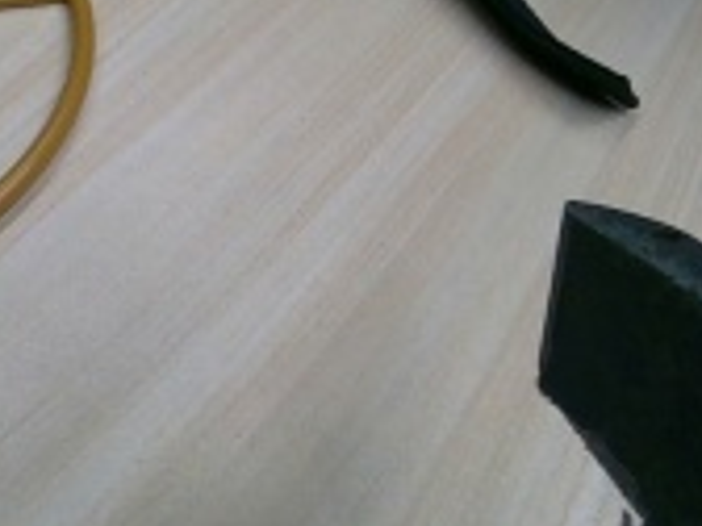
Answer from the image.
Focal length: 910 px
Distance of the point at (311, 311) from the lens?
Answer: The distance from the camera to the point at (311, 311) is 170mm.
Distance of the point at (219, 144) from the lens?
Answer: The distance from the camera to the point at (219, 144) is 190mm.
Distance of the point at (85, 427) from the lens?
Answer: The distance from the camera to the point at (85, 427) is 145mm.
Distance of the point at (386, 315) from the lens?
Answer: The distance from the camera to the point at (386, 315) is 175mm.
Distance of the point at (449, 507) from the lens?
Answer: The distance from the camera to the point at (449, 507) is 155mm.
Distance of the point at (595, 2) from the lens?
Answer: The distance from the camera to the point at (595, 2) is 253mm.
